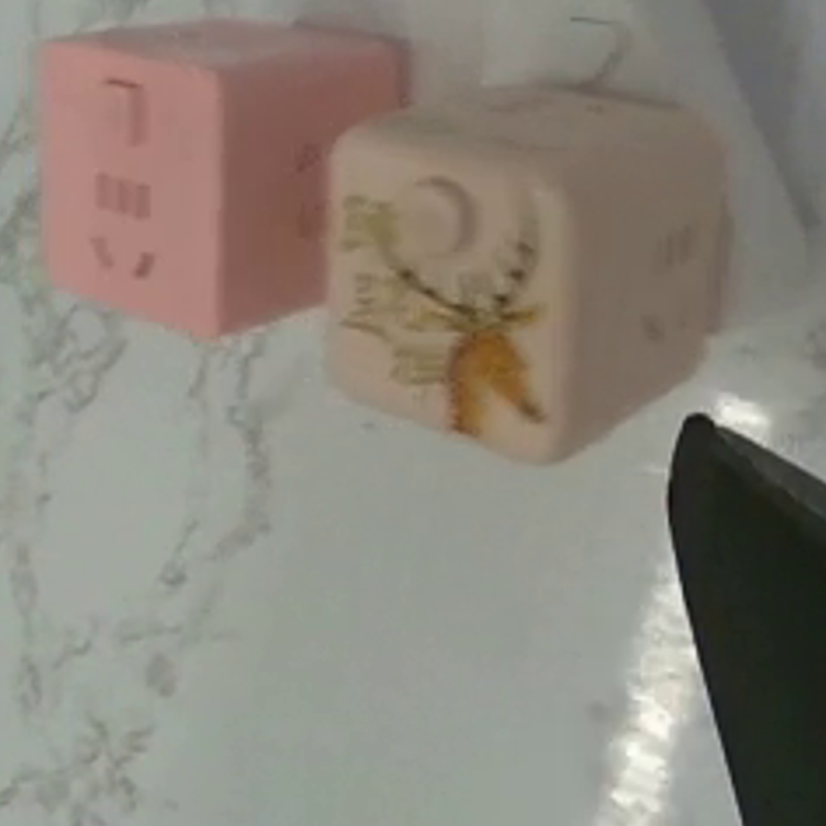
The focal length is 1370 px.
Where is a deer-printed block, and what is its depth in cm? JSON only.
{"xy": [533, 239], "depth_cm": 23.1}
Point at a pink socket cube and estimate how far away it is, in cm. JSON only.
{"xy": [190, 134], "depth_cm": 28.1}
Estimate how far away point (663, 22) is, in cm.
28.4
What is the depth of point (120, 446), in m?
0.429
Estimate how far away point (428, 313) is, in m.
0.250
